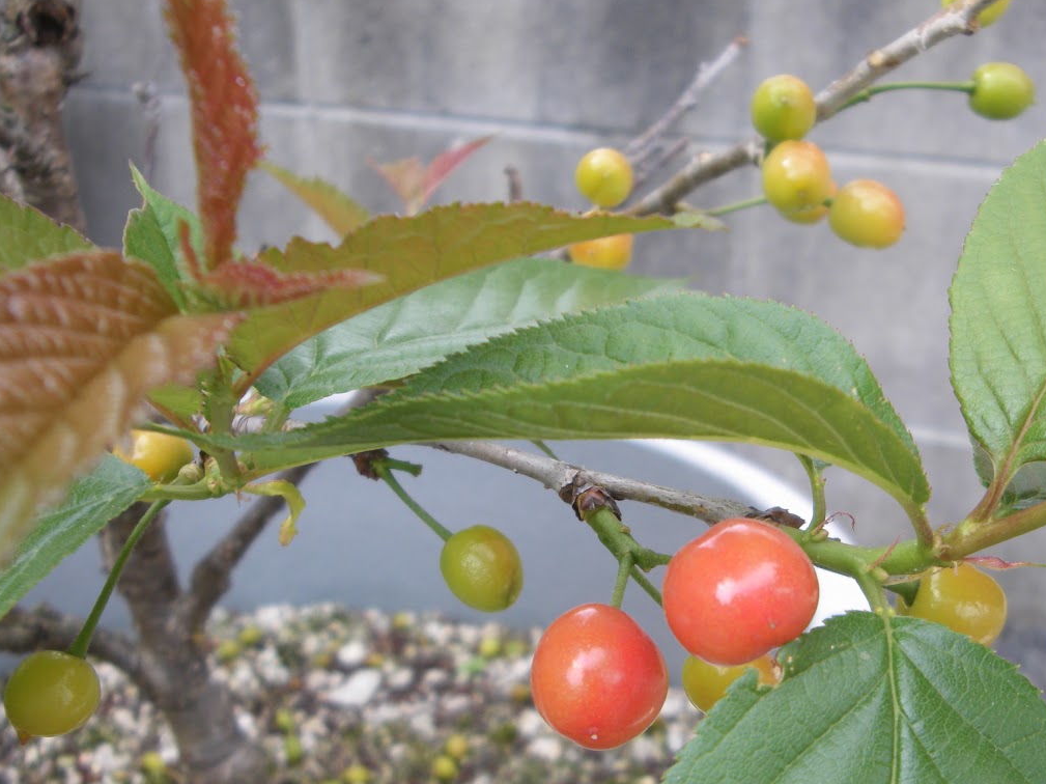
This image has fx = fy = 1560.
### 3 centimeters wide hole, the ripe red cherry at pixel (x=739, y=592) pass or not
Yep.

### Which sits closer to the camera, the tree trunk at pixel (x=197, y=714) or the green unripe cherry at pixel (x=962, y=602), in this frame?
The green unripe cherry.

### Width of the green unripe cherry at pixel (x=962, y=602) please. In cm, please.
1.3 centimeters.

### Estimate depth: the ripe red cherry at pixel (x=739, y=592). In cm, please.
18.0 centimeters.

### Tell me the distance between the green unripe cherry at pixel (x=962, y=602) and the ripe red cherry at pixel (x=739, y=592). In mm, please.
45 millimeters.

